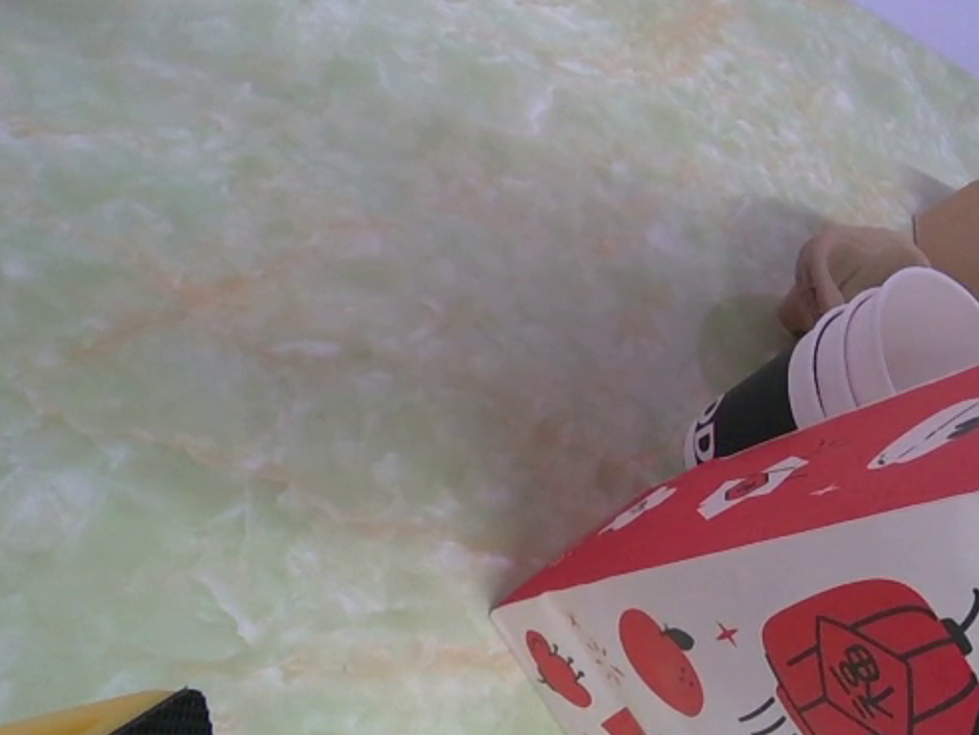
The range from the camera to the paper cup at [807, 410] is 324 mm.
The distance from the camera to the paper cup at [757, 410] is 357 mm.
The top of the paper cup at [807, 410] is 108 mm above the work surface.
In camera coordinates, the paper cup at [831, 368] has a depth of 315 mm.
